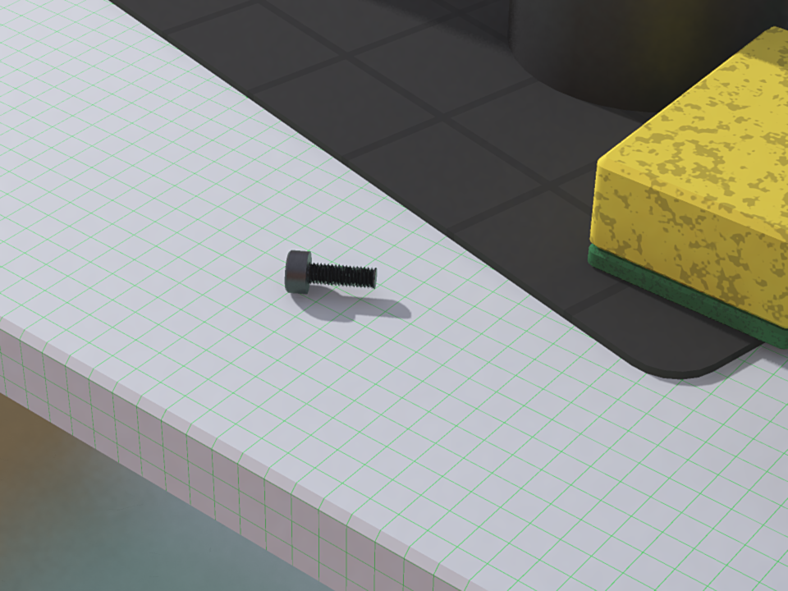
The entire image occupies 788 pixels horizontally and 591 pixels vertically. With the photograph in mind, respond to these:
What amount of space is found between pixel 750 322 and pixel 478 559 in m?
0.11

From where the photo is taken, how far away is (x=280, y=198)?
0.53 meters

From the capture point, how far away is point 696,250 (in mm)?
479

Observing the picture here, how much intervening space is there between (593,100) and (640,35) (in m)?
0.03

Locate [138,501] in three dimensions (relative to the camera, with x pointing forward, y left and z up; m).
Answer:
(1.360, 0.185, -0.149)

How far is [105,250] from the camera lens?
0.51 meters

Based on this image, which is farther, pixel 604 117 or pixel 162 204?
pixel 604 117

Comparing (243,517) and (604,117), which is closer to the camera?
(243,517)

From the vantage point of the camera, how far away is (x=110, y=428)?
47.5 centimetres

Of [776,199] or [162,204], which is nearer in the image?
[776,199]

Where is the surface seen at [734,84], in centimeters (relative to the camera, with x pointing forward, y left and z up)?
(51.7, -9.3, 5.8)

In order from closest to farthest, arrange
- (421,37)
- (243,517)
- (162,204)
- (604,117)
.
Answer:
(243,517) < (162,204) < (604,117) < (421,37)

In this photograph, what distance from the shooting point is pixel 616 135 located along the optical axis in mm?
560

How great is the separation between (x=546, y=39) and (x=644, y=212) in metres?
0.11

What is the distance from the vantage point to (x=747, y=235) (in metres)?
0.47

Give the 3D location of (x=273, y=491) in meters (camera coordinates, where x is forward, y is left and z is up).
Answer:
(0.442, 0.028, -0.046)

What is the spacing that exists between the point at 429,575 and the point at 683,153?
13.8 centimetres

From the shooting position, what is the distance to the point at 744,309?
0.48 meters

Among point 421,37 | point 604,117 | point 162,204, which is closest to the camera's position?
point 162,204

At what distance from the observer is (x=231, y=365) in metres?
0.47

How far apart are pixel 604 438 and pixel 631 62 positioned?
15.2cm

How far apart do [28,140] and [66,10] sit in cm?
8.1

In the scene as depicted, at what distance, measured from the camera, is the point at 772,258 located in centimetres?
46.5
